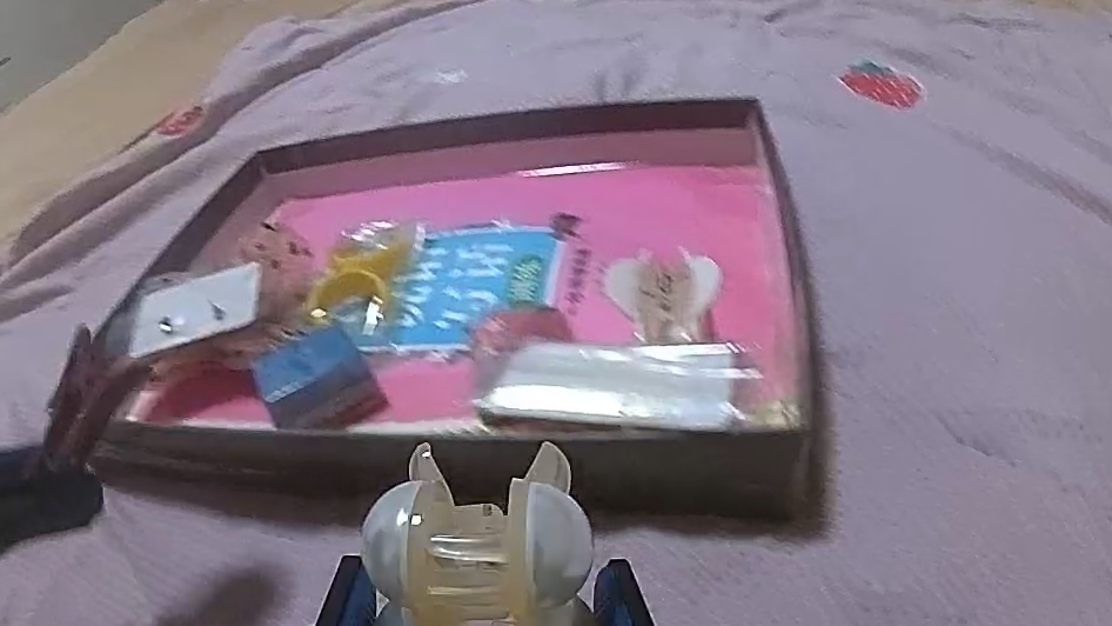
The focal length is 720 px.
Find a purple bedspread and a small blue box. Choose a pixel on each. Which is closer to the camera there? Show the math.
Purple bedspread: pixel (1020, 288), depth ≈ 23.9 cm
Small blue box: pixel (321, 383), depth ≈ 26.8 cm
Comparison: 23.9 < 26.8
Closer: purple bedspread
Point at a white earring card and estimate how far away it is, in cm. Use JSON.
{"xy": [192, 318], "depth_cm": 30.0}
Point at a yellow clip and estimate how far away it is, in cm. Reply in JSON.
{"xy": [350, 282], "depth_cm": 32.3}
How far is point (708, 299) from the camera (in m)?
0.228
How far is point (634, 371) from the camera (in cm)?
21.2
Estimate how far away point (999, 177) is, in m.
0.289
